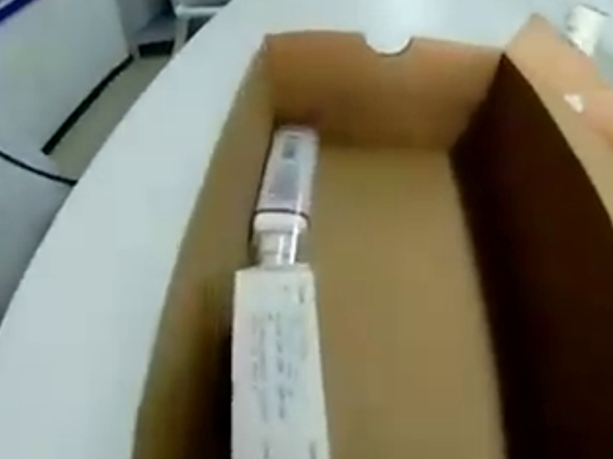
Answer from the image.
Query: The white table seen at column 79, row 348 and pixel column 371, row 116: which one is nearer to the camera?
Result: white table seen at column 79, row 348
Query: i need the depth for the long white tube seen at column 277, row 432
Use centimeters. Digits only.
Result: 10.0
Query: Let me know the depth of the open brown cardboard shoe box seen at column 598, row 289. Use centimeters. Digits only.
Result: 13.1
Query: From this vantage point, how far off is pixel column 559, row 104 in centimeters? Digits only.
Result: 20.8
